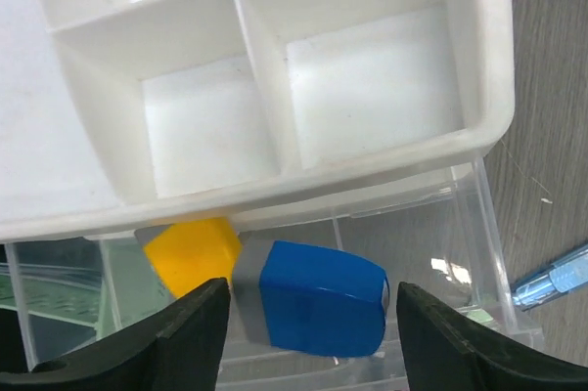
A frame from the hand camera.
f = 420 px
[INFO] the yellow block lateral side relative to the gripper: Left
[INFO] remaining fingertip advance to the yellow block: 4.7 cm
